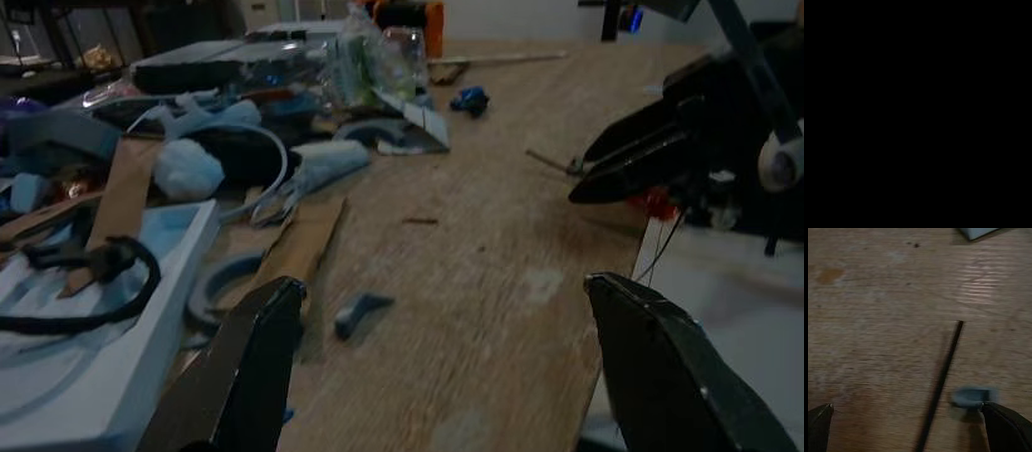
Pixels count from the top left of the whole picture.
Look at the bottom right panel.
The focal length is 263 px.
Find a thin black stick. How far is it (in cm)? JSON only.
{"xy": [933, 407], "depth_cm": 11.7}
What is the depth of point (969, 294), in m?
0.137
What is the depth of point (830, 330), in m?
0.138
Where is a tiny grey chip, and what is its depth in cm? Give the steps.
Pixel: (972, 397)
Opposite edges: (951, 398), (997, 398)
Apparent size = 997 − 951 = 46 px
Real size ≈ 1.9 cm
Depth = focal length × real size ÷ apparent size = 263 × 1.9 ÷ 46 = 10.9 cm
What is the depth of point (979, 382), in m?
0.119
